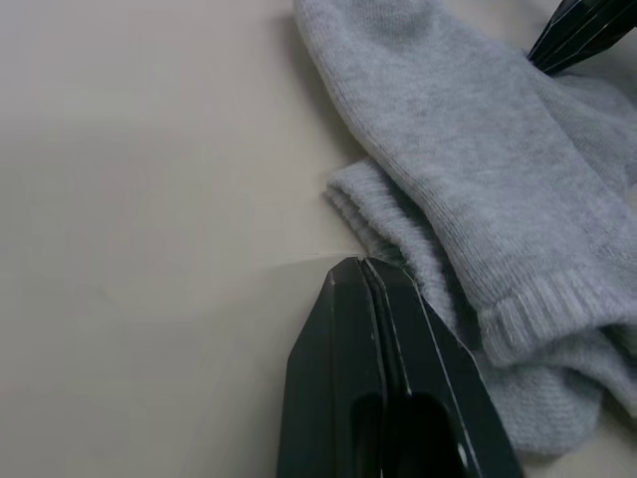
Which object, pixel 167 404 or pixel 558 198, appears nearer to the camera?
pixel 167 404

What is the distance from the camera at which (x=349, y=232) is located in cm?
10.6

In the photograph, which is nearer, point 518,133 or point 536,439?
point 536,439

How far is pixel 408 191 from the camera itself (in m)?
0.100

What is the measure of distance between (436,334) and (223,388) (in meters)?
0.047

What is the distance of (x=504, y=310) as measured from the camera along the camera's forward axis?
0.253 feet

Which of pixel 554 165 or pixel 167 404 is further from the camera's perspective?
pixel 554 165

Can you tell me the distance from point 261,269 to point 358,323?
0.038 meters

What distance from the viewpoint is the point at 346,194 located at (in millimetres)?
107

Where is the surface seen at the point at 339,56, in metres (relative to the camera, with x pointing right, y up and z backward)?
(0.008, 0.055, -0.117)

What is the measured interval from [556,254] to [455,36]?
98mm

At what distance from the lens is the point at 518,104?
132 mm

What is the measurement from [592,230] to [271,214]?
0.308ft

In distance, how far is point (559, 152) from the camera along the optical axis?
4.91 inches

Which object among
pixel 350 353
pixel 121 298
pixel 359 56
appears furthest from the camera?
pixel 359 56

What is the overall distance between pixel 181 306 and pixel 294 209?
39mm

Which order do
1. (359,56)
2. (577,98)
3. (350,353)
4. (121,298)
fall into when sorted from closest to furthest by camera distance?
(350,353) → (121,298) → (359,56) → (577,98)

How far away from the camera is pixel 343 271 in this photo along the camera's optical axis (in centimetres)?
8.0

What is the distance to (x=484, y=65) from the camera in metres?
0.139

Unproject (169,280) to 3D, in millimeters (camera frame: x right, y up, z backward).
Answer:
(-34, -10, -91)

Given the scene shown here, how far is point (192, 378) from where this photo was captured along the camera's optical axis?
0.082 metres

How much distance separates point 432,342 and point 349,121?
69 millimetres

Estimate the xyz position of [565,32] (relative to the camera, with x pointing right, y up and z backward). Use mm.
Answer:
(114, 91, -170)
